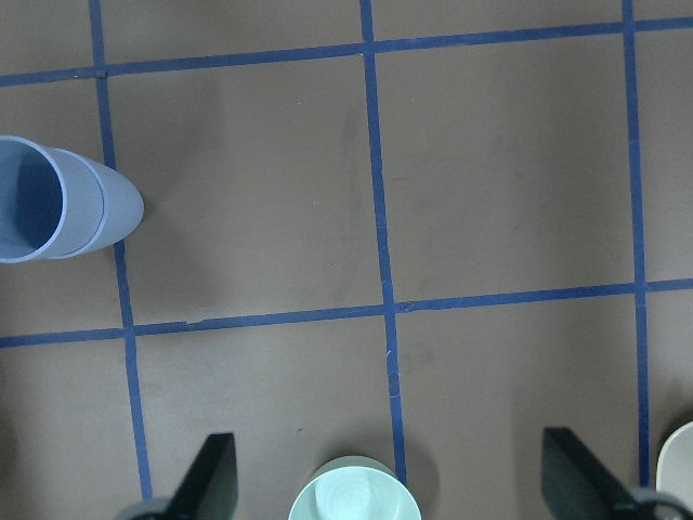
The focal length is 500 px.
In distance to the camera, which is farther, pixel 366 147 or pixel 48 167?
pixel 366 147

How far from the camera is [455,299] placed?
47.4cm

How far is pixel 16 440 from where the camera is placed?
1.581 feet

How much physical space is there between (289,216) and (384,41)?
17.9 cm

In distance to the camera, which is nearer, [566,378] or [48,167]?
[48,167]

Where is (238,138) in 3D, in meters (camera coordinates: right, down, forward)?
(-0.100, -0.111, 0.459)

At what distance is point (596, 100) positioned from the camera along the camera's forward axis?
18.04 inches

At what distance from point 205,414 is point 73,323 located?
0.494 ft

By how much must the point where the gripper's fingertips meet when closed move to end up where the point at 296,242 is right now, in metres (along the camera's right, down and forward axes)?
(-0.061, -0.074, 0.308)

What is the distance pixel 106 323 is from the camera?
18.61 inches

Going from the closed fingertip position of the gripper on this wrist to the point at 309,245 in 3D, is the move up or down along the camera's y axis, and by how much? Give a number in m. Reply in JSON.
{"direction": "up", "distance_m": 0.071}

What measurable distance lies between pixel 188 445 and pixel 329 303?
193mm

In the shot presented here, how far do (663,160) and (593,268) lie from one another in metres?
0.116

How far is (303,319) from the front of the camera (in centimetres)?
47.4

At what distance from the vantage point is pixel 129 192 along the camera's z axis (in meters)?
0.421

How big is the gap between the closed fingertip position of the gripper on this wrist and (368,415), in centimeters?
33.6

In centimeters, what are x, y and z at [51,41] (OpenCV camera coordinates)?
(-26.7, -19.6, 45.0)

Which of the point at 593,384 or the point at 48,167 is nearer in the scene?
the point at 48,167

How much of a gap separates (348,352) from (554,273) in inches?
8.19

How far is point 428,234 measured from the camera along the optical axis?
469 millimetres

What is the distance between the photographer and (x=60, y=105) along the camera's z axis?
45.5 cm

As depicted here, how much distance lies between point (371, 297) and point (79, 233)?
0.249 meters

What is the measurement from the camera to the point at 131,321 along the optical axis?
0.473 metres

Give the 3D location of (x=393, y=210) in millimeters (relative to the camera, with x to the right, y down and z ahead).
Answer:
(42, -46, 466)

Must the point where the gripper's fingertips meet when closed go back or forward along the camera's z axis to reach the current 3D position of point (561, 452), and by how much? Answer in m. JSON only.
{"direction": "back", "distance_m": 0.028}
